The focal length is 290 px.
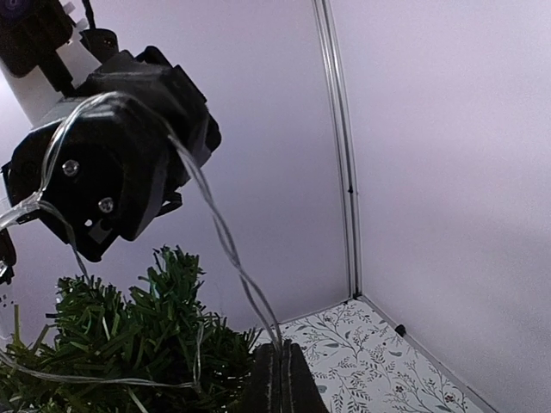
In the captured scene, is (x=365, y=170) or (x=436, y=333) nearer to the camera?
(x=436, y=333)

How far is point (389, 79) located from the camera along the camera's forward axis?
0.463m

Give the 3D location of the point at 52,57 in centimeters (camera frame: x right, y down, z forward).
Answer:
(-9.9, -6.5, 9.2)

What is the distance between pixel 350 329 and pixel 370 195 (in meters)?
0.300

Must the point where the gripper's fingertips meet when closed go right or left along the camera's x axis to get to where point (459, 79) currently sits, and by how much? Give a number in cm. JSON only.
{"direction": "right", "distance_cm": 24.6}

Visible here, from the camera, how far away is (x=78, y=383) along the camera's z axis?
7.8 cm

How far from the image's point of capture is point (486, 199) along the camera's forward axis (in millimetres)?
326

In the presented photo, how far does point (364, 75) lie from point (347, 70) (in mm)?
65

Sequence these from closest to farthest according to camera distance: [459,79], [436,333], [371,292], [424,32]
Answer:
[459,79]
[424,32]
[436,333]
[371,292]

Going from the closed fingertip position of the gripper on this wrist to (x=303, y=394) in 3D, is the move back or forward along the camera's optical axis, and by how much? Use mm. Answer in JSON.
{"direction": "back", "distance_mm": 31}

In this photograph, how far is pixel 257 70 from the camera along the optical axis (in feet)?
1.906

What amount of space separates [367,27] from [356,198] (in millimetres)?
385

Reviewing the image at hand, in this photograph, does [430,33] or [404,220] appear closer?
[430,33]

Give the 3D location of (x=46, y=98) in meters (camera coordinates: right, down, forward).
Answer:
(-0.109, -0.050, 0.103)

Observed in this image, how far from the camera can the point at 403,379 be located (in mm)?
429

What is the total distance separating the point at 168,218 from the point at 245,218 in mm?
170

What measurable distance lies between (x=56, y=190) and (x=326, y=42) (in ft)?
2.112

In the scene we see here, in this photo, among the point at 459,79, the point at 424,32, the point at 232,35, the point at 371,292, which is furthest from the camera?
the point at 371,292

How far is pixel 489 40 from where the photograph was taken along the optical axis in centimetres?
25.1

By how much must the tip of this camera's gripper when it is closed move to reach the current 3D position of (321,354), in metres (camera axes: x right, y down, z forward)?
(0.090, 0.253, 0.451)

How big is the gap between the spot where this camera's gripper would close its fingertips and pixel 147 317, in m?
0.065

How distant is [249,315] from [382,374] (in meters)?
0.367

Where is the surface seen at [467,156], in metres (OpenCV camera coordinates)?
(0.264, -0.067, 0.346)

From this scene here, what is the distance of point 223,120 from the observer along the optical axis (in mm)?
586

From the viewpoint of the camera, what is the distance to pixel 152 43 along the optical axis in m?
0.506

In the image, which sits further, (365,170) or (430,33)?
(365,170)

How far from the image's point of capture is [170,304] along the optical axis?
12.3cm
